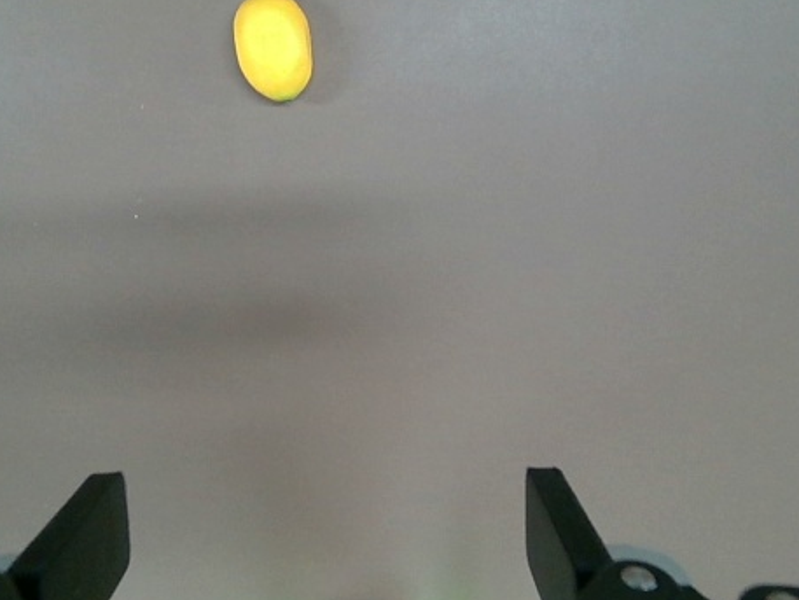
Measured at the fingertips, my distance to the lemon is 42.4 cm.
